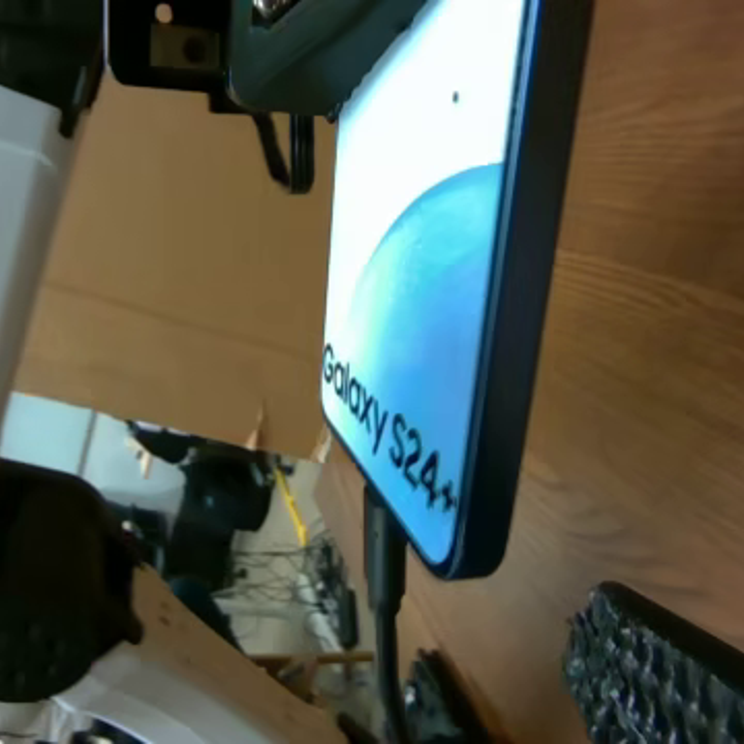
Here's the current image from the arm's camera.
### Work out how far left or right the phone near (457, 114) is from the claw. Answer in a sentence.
It's 2.4 centimetres to the right.

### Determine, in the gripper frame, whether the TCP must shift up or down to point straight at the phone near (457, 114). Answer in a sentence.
It's up in the gripper's frame.

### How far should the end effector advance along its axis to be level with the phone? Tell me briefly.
2.6 centimetres along the approach axis.

